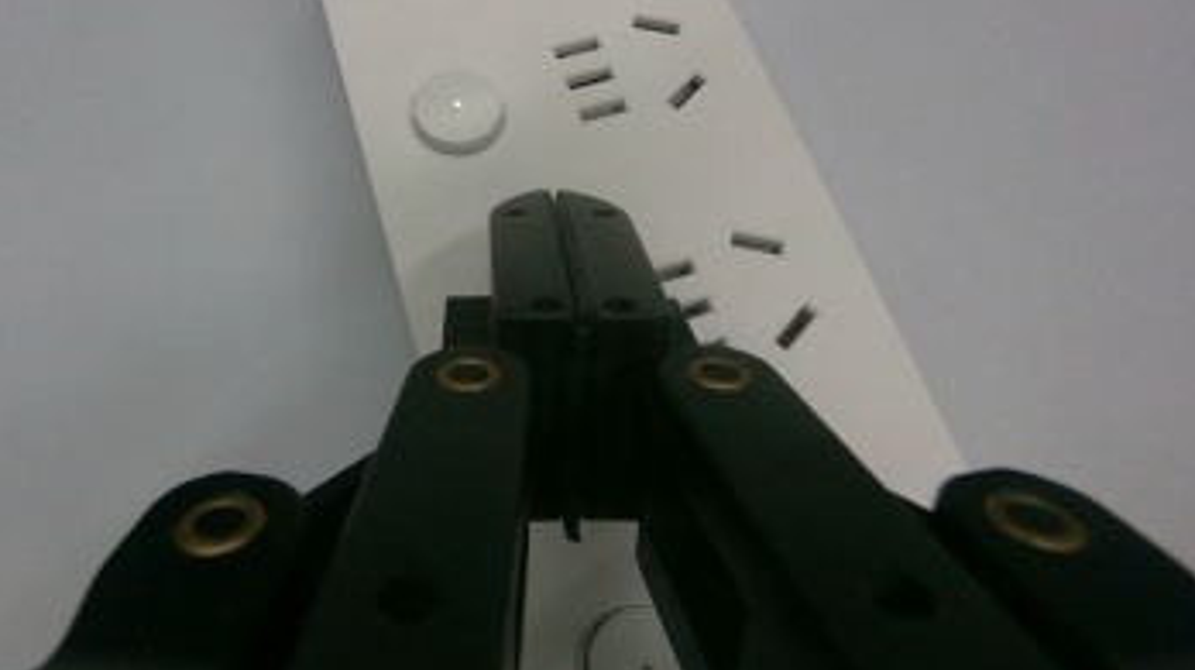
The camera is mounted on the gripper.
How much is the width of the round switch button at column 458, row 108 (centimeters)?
1.4cm
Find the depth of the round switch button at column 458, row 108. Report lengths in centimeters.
12.1cm
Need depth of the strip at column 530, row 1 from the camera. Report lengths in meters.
0.130m
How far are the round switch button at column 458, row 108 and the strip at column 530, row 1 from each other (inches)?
1.0in
